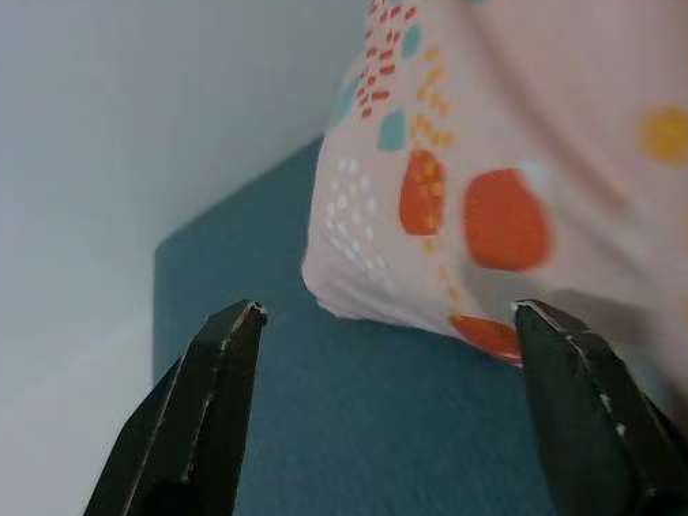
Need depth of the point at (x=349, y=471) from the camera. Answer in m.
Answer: around 0.252 metres
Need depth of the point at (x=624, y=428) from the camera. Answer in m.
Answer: around 0.074 metres
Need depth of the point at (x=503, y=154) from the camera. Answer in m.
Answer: around 0.139 metres
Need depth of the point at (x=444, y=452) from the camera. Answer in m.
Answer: around 0.232 metres
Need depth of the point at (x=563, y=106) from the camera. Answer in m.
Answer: around 0.117 metres
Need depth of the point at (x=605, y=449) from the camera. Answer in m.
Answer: around 0.076 metres
